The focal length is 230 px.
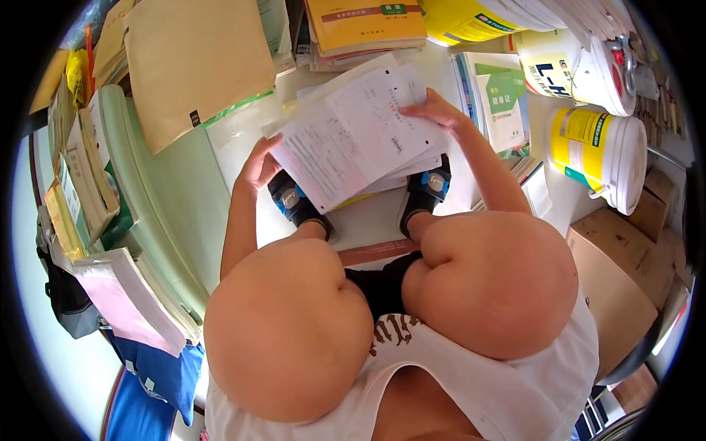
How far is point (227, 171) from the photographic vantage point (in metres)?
0.543

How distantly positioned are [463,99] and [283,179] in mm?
514

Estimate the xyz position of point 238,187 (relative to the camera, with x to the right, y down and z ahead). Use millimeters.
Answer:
(-240, -65, 406)

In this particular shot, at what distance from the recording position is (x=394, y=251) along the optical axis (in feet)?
2.080

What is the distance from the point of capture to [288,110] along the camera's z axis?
48.8 centimetres

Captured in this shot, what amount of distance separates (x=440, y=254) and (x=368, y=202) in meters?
0.388

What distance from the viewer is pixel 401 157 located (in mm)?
463

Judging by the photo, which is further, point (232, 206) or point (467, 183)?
point (467, 183)

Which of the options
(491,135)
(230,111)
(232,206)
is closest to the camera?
(230,111)

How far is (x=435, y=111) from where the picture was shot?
1.328ft

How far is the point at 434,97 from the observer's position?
390 mm

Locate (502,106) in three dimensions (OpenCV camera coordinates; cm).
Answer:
(38.9, -30.5, 45.6)

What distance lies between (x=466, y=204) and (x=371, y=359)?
0.594 meters

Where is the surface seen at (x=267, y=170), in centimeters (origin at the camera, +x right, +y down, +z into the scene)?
(-19.1, -10.4, 44.4)

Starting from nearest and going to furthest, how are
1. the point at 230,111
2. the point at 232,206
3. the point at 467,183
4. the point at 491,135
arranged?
the point at 230,111, the point at 232,206, the point at 491,135, the point at 467,183

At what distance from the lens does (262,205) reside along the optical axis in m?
0.716

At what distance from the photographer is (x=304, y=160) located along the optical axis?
0.453 metres

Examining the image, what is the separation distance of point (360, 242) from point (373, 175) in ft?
0.745

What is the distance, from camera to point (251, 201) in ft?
1.378

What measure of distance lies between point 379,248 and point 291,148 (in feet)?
1.236

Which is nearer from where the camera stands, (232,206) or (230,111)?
(230,111)

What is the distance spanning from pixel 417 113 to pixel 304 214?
358 mm
